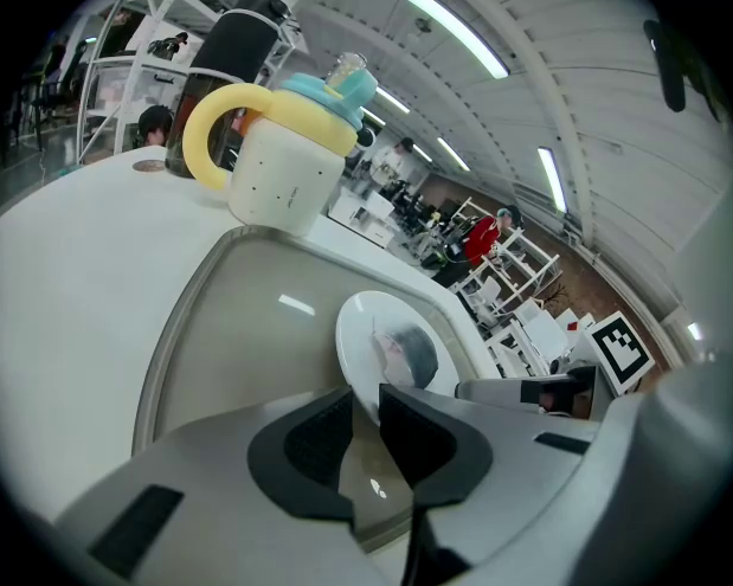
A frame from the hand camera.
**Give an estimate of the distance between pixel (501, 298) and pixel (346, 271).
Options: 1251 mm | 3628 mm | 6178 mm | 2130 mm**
3628 mm

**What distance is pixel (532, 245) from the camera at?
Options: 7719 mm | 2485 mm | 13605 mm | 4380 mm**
2485 mm

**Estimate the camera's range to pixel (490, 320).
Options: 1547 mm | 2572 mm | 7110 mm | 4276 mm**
2572 mm

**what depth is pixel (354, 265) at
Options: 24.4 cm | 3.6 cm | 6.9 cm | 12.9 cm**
24.4 cm

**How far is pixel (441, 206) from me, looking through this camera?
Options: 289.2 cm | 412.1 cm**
412.1 cm

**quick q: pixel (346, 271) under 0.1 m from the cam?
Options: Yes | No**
No

